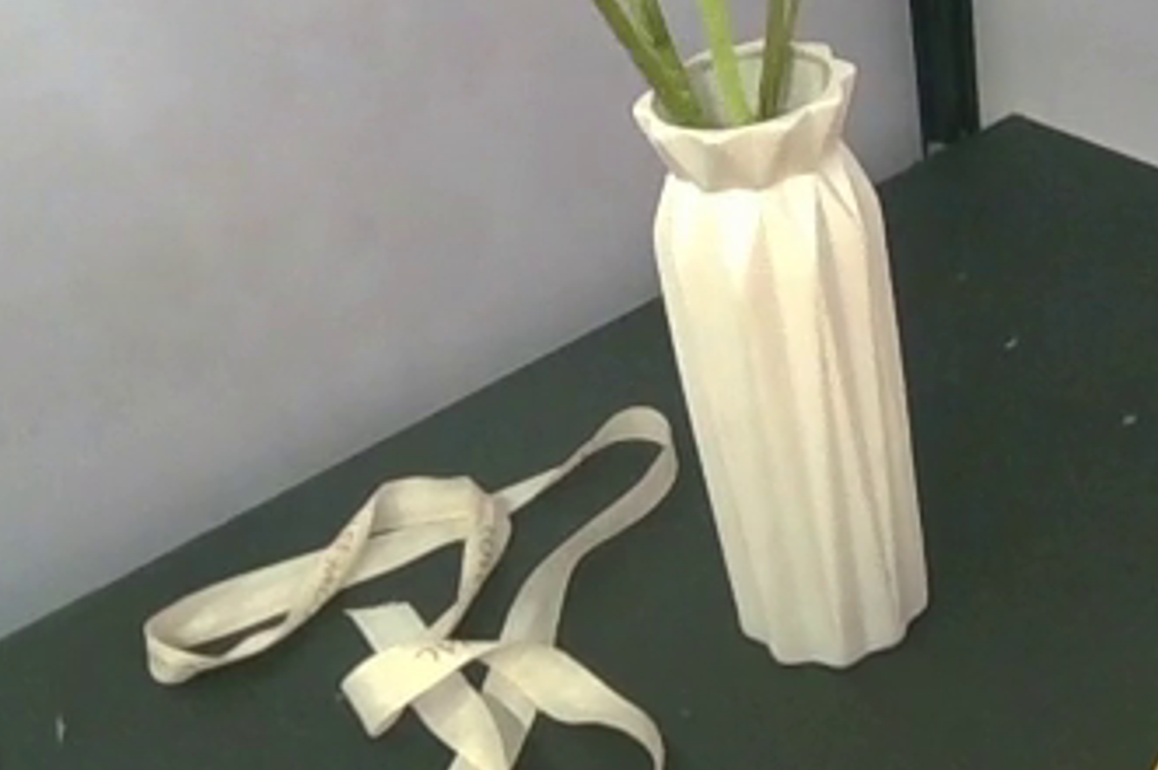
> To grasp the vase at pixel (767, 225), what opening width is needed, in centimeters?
8 centimeters
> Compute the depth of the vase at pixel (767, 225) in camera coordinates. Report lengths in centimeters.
44 centimeters
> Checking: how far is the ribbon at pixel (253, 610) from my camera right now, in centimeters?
66 centimeters
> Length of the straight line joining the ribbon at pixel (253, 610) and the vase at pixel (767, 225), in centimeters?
35 centimeters
